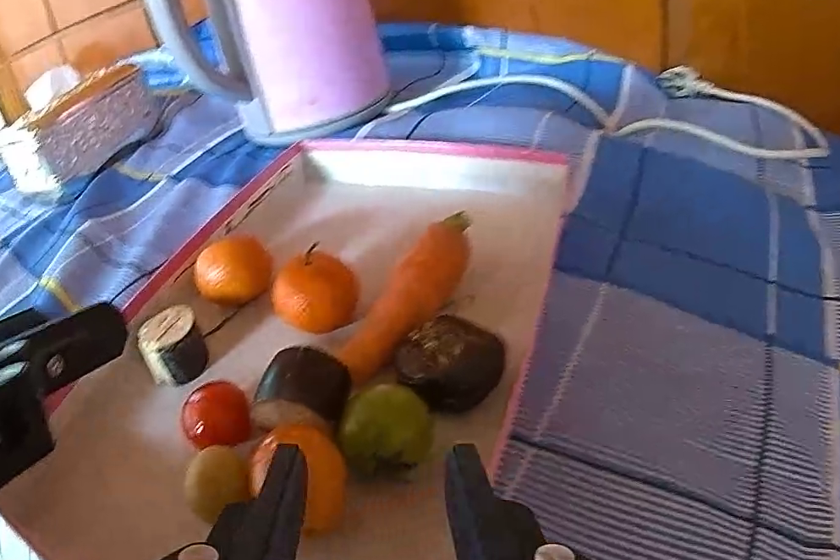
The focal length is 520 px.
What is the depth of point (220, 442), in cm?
19.1
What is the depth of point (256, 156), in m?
0.417
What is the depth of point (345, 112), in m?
0.404
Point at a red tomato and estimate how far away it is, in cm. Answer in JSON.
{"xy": [214, 417], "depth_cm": 19.1}
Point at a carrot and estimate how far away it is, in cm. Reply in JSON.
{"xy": [420, 283], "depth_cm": 22.5}
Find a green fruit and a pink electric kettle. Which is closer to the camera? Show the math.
Green fruit: pixel (387, 425), depth ≈ 16.8 cm
Pink electric kettle: pixel (289, 8), depth ≈ 34.3 cm
Comparison: 16.8 < 34.3
Closer to the camera: green fruit
